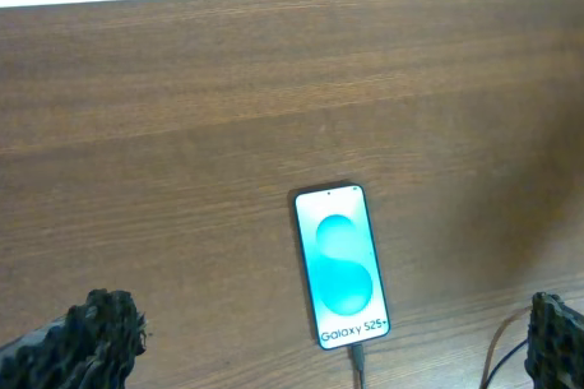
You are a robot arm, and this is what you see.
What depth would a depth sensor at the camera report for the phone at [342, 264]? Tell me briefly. It's about 0.425 m away.
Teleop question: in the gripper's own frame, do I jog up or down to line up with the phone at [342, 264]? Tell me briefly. You'd move down.
